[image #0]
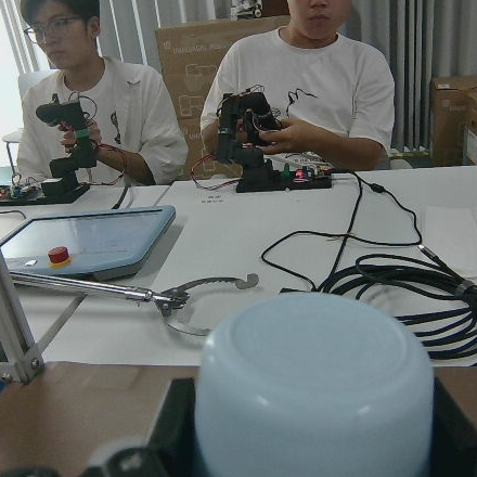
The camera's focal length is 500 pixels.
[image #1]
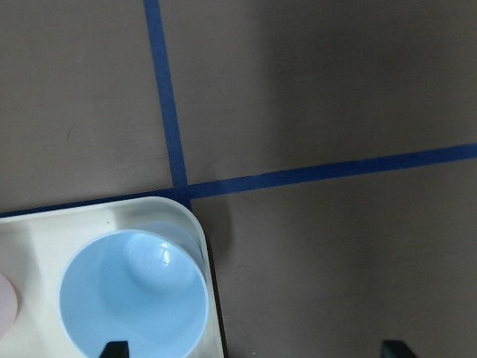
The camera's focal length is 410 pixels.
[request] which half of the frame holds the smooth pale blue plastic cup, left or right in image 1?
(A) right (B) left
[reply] (B) left
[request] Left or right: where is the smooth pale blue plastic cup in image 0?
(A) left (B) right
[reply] (B) right
